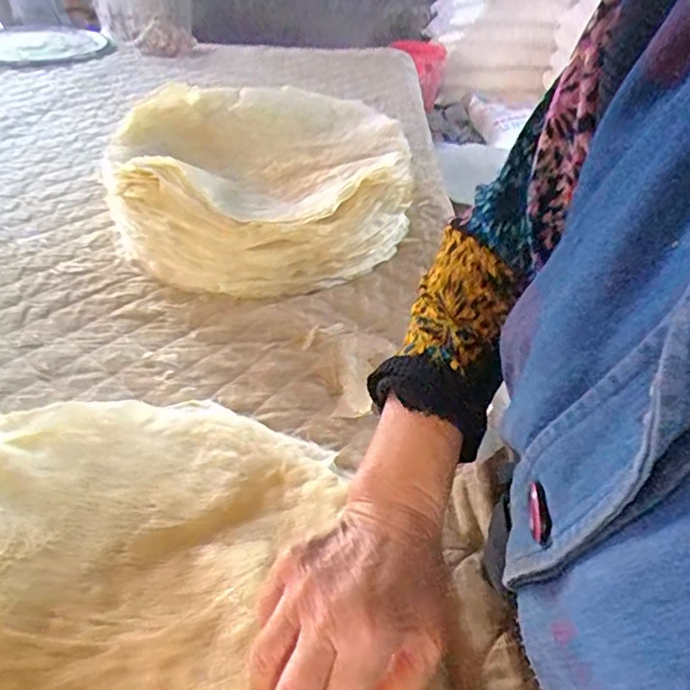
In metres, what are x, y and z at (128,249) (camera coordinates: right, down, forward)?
(-0.258, -0.114, 0.691)

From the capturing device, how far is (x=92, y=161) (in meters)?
0.895

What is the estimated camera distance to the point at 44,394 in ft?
1.756

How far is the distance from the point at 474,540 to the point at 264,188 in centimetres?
48.3

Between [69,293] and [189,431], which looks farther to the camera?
[69,293]

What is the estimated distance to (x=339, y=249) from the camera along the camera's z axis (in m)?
0.663

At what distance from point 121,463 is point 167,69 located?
44.45 inches

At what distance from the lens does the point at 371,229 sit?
0.682 metres

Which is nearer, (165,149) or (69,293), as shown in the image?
(69,293)

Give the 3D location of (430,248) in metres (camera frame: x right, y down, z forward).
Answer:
(0.109, -0.122, 0.738)

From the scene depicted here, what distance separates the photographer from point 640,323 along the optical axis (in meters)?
0.195

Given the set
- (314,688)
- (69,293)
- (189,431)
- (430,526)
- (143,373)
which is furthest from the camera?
(69,293)

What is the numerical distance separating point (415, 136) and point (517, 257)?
764mm

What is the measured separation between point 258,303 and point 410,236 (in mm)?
241

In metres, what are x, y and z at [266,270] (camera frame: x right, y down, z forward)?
(-0.088, -0.082, 0.644)

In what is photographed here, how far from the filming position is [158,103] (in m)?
0.766

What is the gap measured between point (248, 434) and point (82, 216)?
47.4 centimetres

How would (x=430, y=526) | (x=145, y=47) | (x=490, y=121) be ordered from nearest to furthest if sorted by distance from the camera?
(x=430, y=526)
(x=145, y=47)
(x=490, y=121)

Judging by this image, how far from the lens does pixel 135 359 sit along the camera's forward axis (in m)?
0.576

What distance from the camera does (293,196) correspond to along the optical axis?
2.320 feet

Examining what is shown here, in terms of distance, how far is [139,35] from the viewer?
1.281m

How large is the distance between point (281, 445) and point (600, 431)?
297mm

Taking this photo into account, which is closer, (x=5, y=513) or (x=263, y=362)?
(x=5, y=513)
